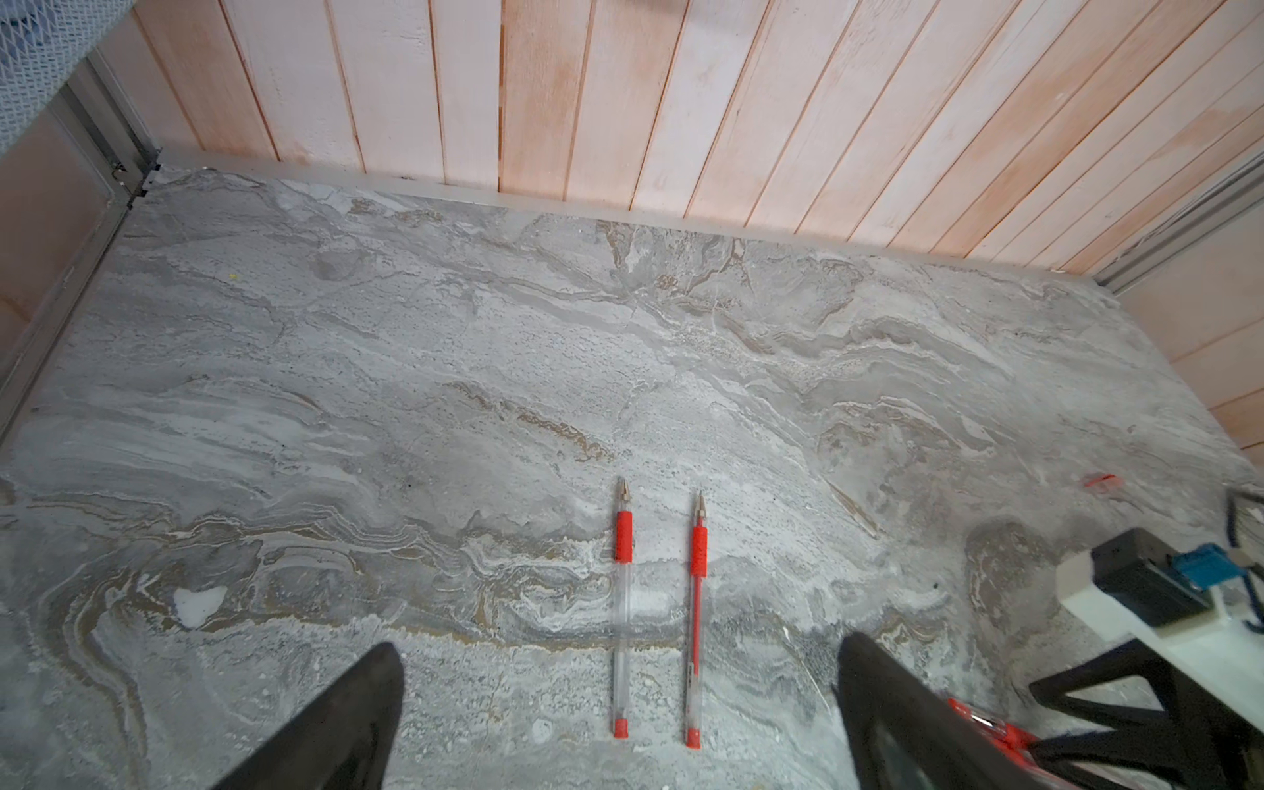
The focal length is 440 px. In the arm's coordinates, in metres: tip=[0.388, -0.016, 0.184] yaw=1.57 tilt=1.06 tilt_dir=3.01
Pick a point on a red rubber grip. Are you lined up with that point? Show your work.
Red rubber grip: pixel (625, 514)
Where the gripper would land if lowered straight down: (545, 689)
Gap right in the image ≈ 0.041 m
Gap up in the image ≈ 0.088 m
Image right, in the arm's axes = (cos(yaw), sin(yaw)) = (cos(1.57), sin(1.57)) = (0.001, 1.000)
Image up, in the arm's axes = (-sin(yaw), cos(yaw)) = (-1.000, 0.001)
Move = gap right × image right + gap up × image up = 0.041 × (0.001, 1.000) + 0.088 × (-1.000, 0.001) = (-0.088, 0.041) m
Goal = tip + move = (0.388, -0.016) + (-0.088, 0.041) = (0.300, 0.025) m
Distance to move = √((-0.088)² + 0.041²) = 0.097 m
Lined up (within 0.02 m)? 0.097 ≥ 0.02, so no
